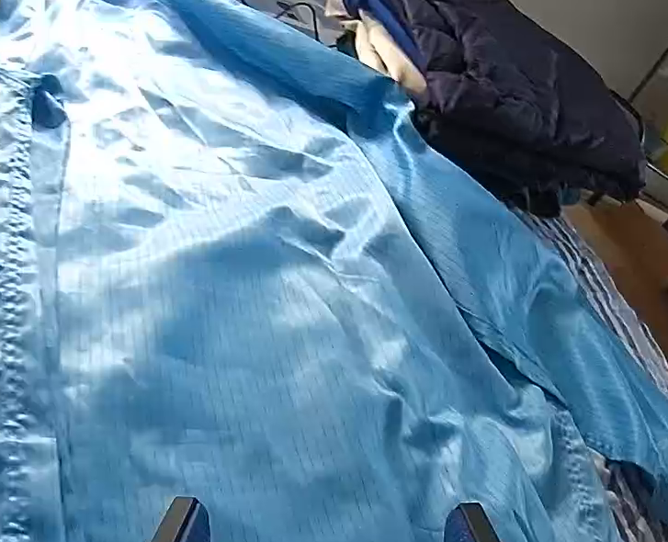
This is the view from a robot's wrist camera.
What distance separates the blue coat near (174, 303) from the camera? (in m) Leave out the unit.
0.285
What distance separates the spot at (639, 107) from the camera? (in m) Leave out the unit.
1.959
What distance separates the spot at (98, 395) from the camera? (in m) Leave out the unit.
0.229
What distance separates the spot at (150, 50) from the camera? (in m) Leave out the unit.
0.503
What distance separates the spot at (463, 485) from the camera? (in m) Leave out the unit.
0.280
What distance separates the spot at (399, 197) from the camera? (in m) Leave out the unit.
0.442
